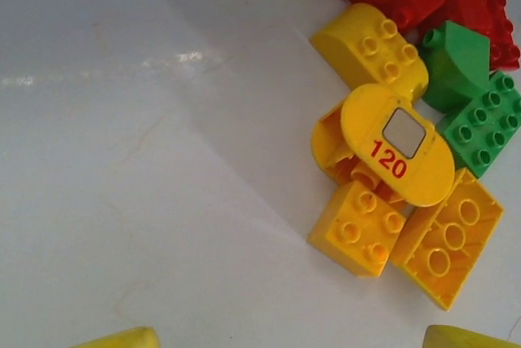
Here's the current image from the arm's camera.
**Should a person facing the camera turn left to look at the orange-yellow brick at pixel column 356, row 230?**
yes

**Would rotating the camera to the left push the orange-yellow brick at pixel column 356, row 230 further from the centre of view?**
yes

**For a person standing where the camera is and facing the same way, which hand, right or left, is nearer to the small green brick at pixel column 477, row 132?**
right

